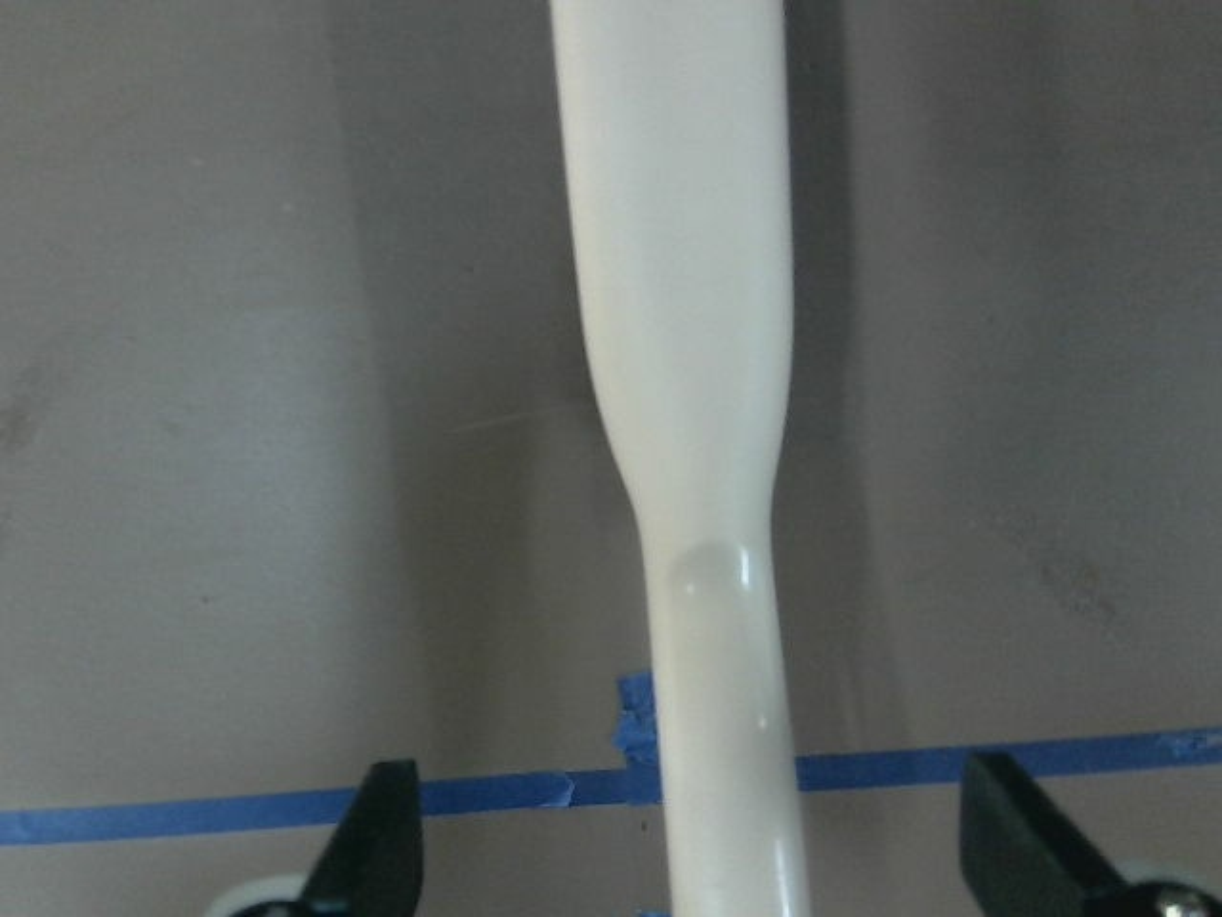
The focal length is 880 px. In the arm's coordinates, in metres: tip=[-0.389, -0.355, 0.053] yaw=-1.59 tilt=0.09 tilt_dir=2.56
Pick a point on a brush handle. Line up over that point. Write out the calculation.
Brush handle: pixel (673, 85)
Spot straight below the gripper: (684, 778)
Error right in the picture ≈ -0.002 m
Error up in the picture ≈ 0.120 m
Picture right, in the arm's axes = (cos(yaw), sin(yaw)) = (cos(-1.59), sin(-1.59)) = (-0.019, -1.000)
Picture up, in the arm's axes = (-sin(yaw), cos(yaw)) = (1.000, -0.019)
Move = error right × picture right + error up × picture up = -0.002 × (-0.019, -1.000) + 0.120 × (1.000, -0.019) = (0.120, 0.000) m
Target = tip + move = (-0.389, -0.355) + (0.120, 0.000) = (-0.269, -0.355) m
Length of the move = √(0.120² + 0.000²) = 0.120 m
Already lined up (within 0.02 m)? 0.120 ≥ 0.02, so no
